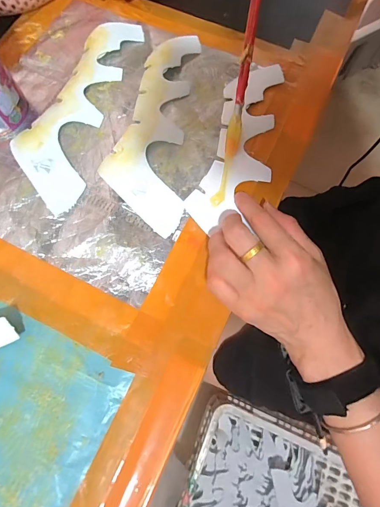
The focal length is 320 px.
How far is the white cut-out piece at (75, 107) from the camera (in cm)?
33.0
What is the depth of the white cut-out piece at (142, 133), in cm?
32.4
